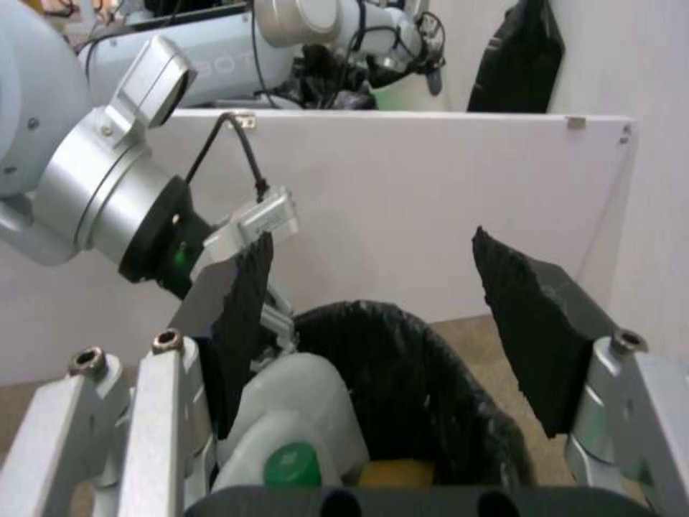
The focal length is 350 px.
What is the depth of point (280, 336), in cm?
28.2
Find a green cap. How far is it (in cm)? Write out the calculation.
Pixel: (293, 464)
Edge pixels: (264, 464), (318, 464)
Apparent size = 318 - 264 = 54 px
Actual size ≈ 3.9 cm
Depth = focal length * actual size / apparent size = 350 * 3.9 / 54 = 25.3 cm
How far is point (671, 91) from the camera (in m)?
0.723
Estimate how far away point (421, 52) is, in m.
0.863
